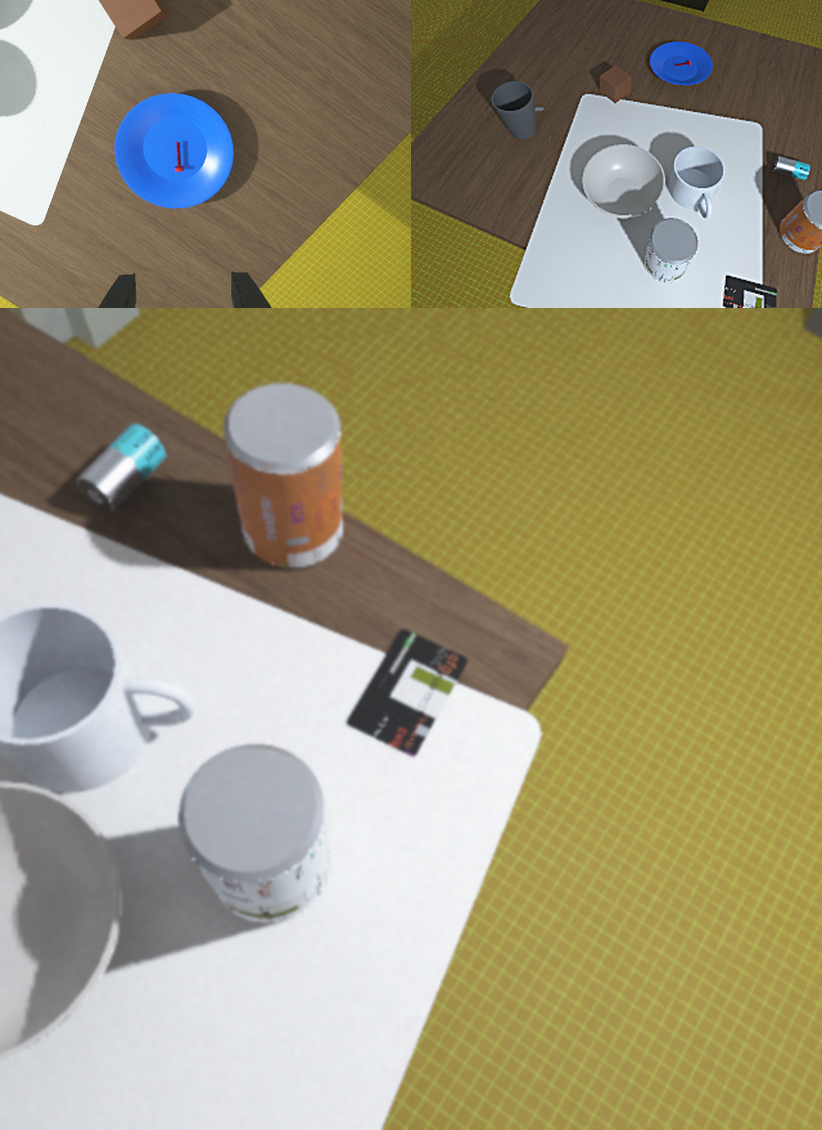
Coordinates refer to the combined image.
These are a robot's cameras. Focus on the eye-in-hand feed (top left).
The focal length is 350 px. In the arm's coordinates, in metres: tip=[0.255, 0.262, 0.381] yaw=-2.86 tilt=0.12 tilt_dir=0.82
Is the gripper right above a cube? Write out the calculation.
Cube: at (133, 15)
Going straight down, the gripper lands at: (206, 131)
Offset right in the image ≈ -0.077 m
Offset up in the image ≈ 0.136 m
Image right, in the arm's axes = (cos(yaw), sin(yaw)) = (cos(-2.86), sin(-2.86)) = (-0.961, -0.278)
Image up, in the arm's axes = (-sin(yaw), cos(yaw)) = (0.278, -0.961)
Move = offset right · image right + offset up · image up = -0.077 · (-0.961, -0.278) + 0.136 · (0.278, -0.961) = (0.112, -0.109) m
Target = tip + move = (0.255, 0.262) + (0.112, -0.109) = (0.367, 0.153) m
Length of the move = √(0.112² + (-0.109)²) = 0.156 m
Lined up (within 0.02 m)? 0.156 ≥ 0.02, so no
